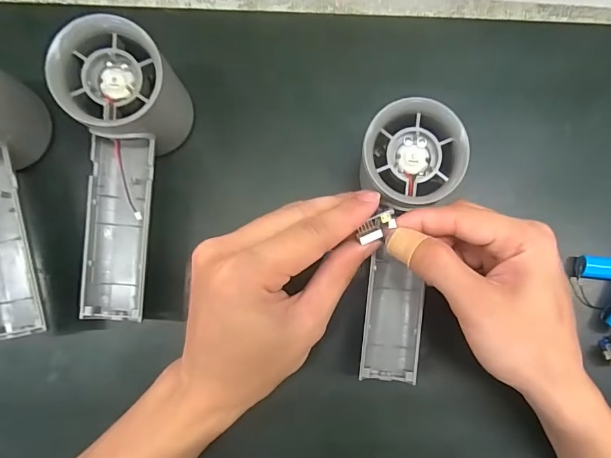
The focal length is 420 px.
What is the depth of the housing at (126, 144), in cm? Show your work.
Opposite edges: (95, 13), (138, 322)
Real span ≈ 17.9 cm
Apparent span = √((138 − 95)² + (322 − 13)²) = 312 px
Distance = focal length × real span ÷ apparent span = 420 × 17.9 ÷ 312 = 24.1 cm
